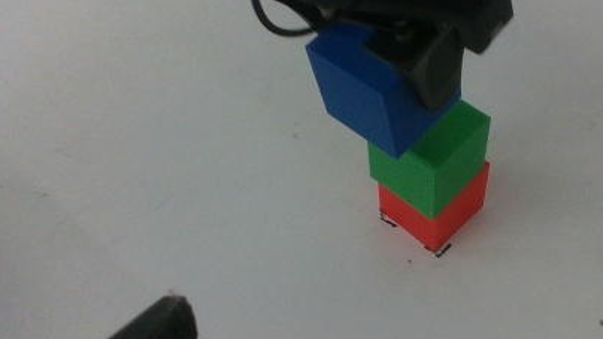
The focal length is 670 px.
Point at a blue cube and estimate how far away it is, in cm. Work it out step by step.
Location: (370, 100)
Edges: (311, 43), (427, 129)
Apparent size = √((427 − 311)² + (129 − 43)²) = 144 px
True size ≈ 7.1 cm
Distance from the camera = focal length × true size ÷ apparent size = 670 × 7.1 ÷ 144 = 33.0 cm
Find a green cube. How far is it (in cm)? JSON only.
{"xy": [433, 170], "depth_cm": 36.8}
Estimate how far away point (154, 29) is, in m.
0.582
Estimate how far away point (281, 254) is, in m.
0.450
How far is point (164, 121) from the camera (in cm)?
52.2
